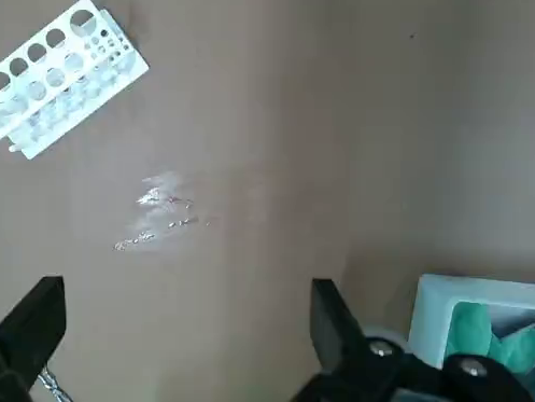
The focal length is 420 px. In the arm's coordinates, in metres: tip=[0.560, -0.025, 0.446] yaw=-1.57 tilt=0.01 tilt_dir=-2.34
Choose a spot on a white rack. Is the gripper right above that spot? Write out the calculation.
White rack: pixel (44, 79)
Going straight down, the gripper lands at: (209, 142)
Offset right in the image ≈ -0.189 m
Offset up in the image ≈ 0.088 m
Image right, in the arm's axes = (cos(yaw), sin(yaw)) = (cos(-1.57), sin(-1.57)) = (0.001, -1.000)
Image up, in the arm's axes = (-sin(yaw), cos(yaw)) = (1.000, 0.001)
Move = offset right · image right + offset up · image up = -0.189 · (0.001, -1.000) + 0.088 · (1.000, 0.001) = (0.088, 0.189) m
Goal = tip + move = (0.560, -0.025) + (0.088, 0.189) = (0.648, 0.164) m
Length of the move = √(0.088² + 0.189²) = 0.208 m
Lined up (within 0.02 m)? 0.208 ≥ 0.02, so no
